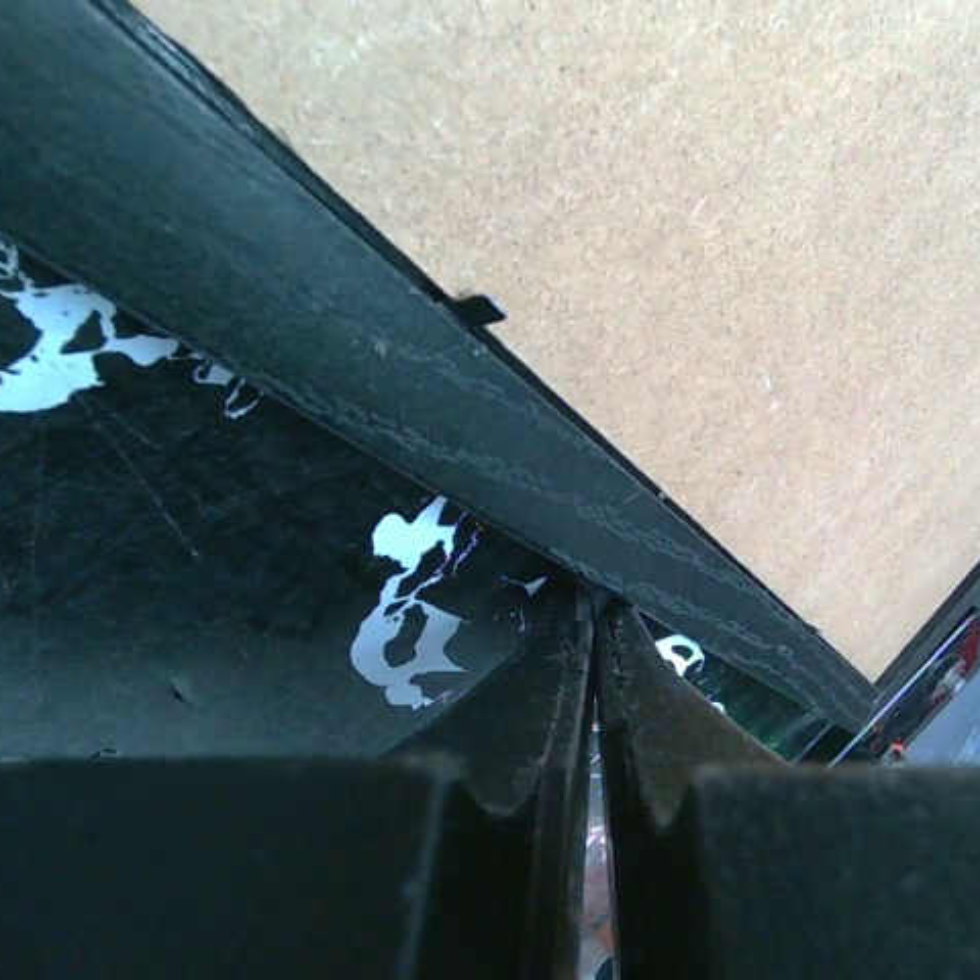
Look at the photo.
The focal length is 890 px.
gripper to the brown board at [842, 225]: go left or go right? Right
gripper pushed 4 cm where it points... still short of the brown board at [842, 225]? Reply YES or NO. NO
